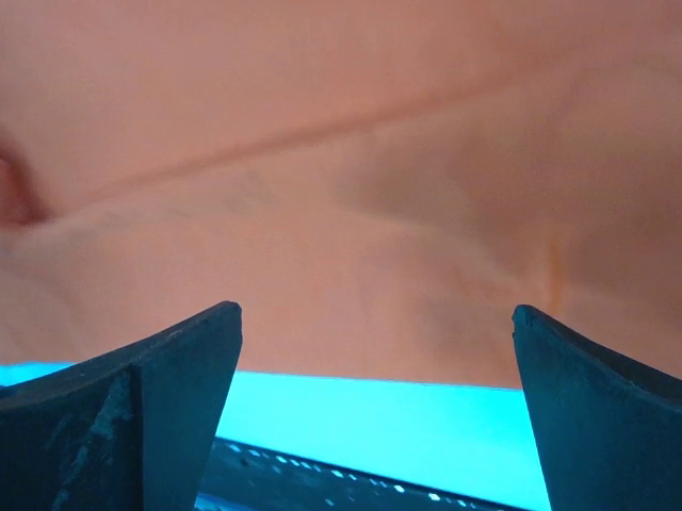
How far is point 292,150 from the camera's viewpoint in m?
0.203

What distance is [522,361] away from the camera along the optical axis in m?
0.131

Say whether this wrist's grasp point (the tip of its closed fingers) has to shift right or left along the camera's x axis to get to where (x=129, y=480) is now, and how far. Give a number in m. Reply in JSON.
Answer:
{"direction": "left", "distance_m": 0.051}

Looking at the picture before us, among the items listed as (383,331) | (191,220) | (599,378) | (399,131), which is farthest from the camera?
(191,220)

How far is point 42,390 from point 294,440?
0.757ft

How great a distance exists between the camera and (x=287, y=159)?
20.7cm

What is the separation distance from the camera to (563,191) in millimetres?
154

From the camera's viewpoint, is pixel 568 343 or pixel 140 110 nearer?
pixel 568 343

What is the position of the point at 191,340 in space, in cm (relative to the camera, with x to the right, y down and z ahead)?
(-3.6, 2.0, 11.6)

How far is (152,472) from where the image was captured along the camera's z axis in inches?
3.90

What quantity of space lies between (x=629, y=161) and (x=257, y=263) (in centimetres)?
17.3

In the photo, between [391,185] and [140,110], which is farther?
[140,110]

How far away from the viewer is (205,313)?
13.2 centimetres

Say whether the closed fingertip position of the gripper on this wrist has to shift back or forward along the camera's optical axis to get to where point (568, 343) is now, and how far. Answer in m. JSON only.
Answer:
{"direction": "back", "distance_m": 0.051}

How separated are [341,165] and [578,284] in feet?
0.346

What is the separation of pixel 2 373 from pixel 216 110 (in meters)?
0.388

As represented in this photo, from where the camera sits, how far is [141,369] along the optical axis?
9.4cm

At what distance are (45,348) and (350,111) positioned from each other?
0.350 metres

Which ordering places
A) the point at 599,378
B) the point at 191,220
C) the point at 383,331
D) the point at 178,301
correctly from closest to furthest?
1. the point at 599,378
2. the point at 383,331
3. the point at 191,220
4. the point at 178,301

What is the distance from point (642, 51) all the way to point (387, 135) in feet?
0.293

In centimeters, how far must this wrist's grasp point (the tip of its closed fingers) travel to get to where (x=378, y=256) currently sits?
5.8

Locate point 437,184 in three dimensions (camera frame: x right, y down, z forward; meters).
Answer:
(0.038, -0.028, 0.177)

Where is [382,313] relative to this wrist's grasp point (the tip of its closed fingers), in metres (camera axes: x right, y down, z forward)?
(0.008, 0.009, 0.067)

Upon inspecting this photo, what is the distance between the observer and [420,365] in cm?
21.7

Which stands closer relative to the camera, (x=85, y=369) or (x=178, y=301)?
(x=85, y=369)

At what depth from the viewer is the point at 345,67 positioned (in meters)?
0.177

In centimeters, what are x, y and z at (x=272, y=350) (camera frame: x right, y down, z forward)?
(-3.8, 5.3, 26.4)
